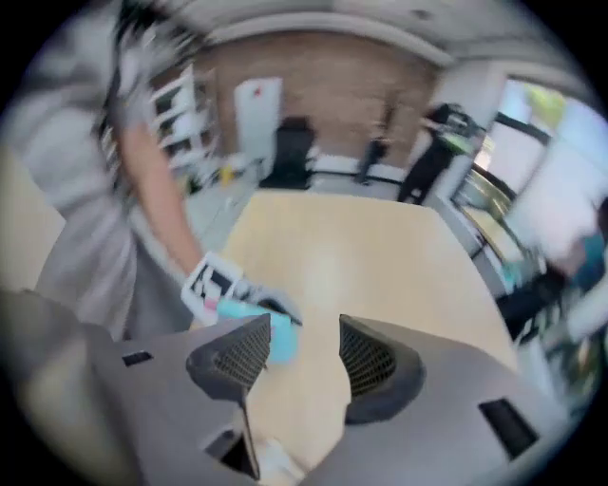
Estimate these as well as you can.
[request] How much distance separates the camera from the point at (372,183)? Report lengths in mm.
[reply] Maybe 2579 mm.
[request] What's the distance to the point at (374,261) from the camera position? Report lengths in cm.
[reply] I'd estimate 42.4 cm.
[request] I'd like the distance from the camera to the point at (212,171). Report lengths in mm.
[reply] It's roughly 2495 mm from the lens.
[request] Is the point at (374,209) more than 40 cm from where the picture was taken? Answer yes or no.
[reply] yes
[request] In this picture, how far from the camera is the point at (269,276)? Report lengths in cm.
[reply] Estimated at 38.8 cm.
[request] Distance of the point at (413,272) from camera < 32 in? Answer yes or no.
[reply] yes
